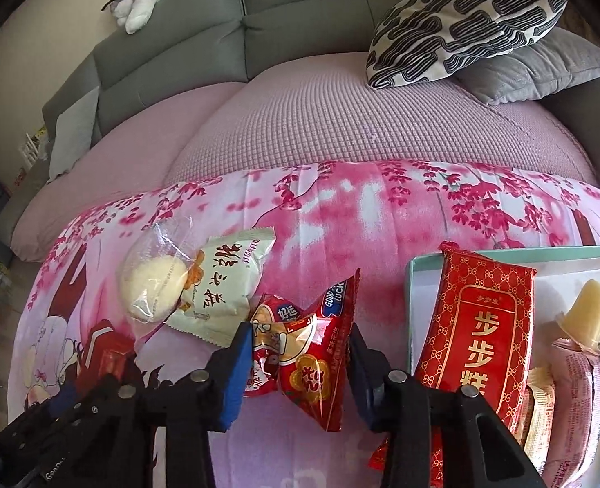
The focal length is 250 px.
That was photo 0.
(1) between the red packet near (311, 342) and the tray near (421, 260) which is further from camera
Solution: the tray
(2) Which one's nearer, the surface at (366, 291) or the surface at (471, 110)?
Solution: the surface at (366, 291)
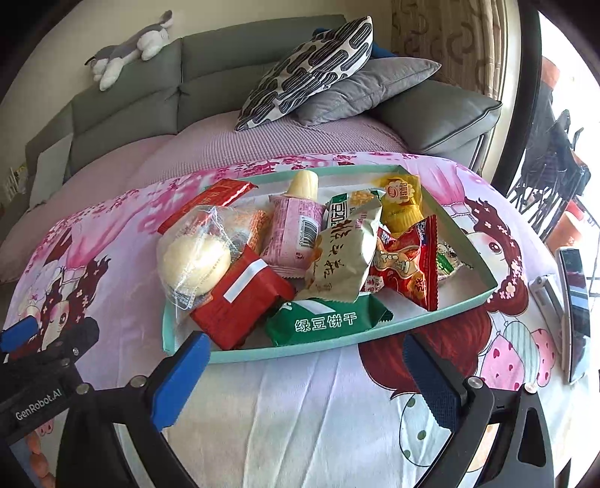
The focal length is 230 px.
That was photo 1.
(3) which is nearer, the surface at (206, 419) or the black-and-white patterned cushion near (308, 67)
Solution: the surface at (206, 419)
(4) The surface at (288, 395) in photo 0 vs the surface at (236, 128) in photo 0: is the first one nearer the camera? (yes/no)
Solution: yes
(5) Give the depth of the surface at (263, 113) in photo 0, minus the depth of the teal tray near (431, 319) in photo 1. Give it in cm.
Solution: 17.6 cm
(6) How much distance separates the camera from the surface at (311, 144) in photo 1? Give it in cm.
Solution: 42.5 cm
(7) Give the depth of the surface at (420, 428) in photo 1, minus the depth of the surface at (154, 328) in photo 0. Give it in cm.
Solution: -4.9 cm
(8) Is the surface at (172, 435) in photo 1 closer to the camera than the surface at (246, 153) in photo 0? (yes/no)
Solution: yes
